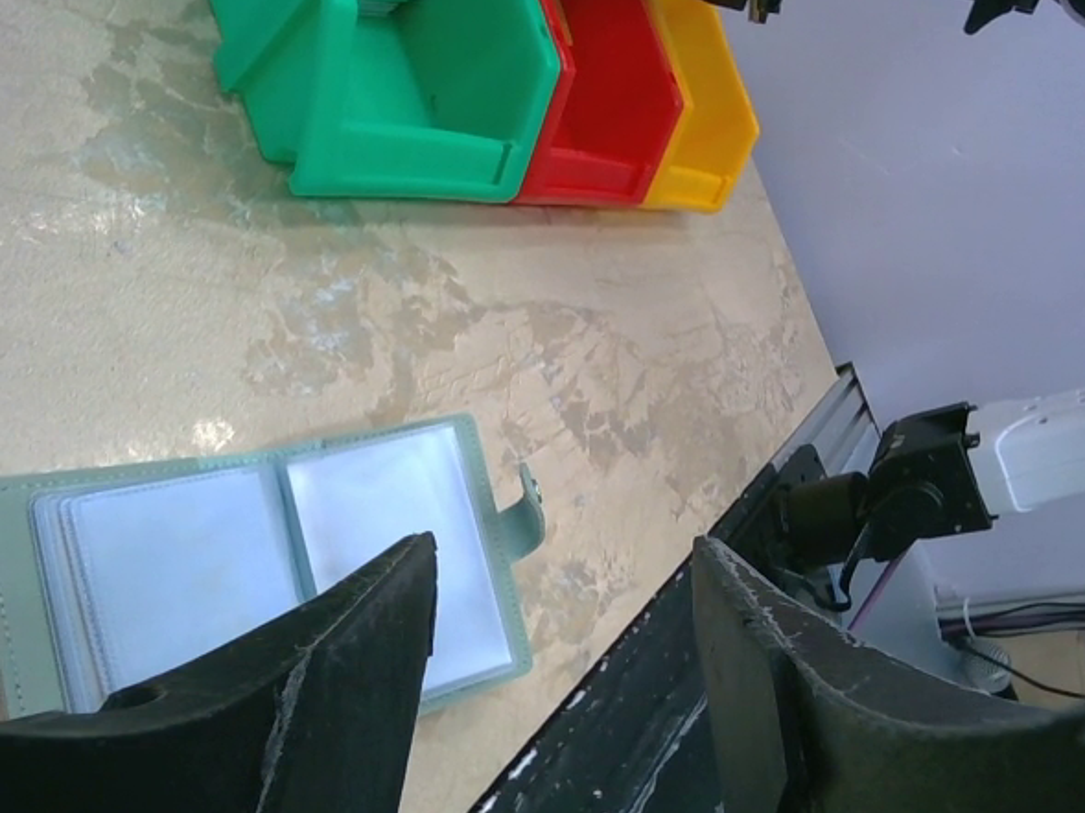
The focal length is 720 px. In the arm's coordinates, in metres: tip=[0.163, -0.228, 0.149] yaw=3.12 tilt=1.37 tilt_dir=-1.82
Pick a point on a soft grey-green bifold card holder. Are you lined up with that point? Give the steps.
Soft grey-green bifold card holder: pixel (137, 568)
Spot straight below the gripper: (252, 625)
Error right in the picture ≈ -0.041 m
Error up in the picture ≈ 0.009 m
Picture right, in the arm's axes = (cos(yaw), sin(yaw)) = (cos(3.12), sin(3.12)) = (-1.000, 0.022)
Picture up, in the arm's axes = (-sin(yaw), cos(yaw)) = (-0.022, -1.000)
Move = error right × picture right + error up × picture up = -0.041 × (-1.000, 0.022) + 0.009 × (-0.022, -1.000) = (0.041, -0.010) m
New position = tip + move = (0.163, -0.228) + (0.041, -0.010) = (0.204, -0.238) m
Distance to move = √(0.041² + (-0.010)²) = 0.042 m
Lined up (within 0.02 m)? 0.042 ≥ 0.02, so no
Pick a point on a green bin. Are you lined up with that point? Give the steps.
Green bin: pixel (419, 102)
Spot straight below the gripper: (252, 625)
Error right in the picture ≈ 0.029 m
Error up in the picture ≈ 0.259 m
Picture right, in the arm's axes = (cos(yaw), sin(yaw)) = (cos(3.12), sin(3.12)) = (-1.000, 0.022)
Picture up, in the arm's axes = (-sin(yaw), cos(yaw)) = (-0.022, -1.000)
Move = error right × picture right + error up × picture up = 0.029 × (-1.000, 0.022) + 0.259 × (-0.022, -1.000) = (-0.035, -0.258) m
New position = tip + move = (0.163, -0.228) + (-0.035, -0.258) = (0.128, -0.486) m
Distance to move = √((-0.035)² + (-0.258)²) = 0.260 m
Lined up (within 0.02 m)? 0.260 ≥ 0.02, so no
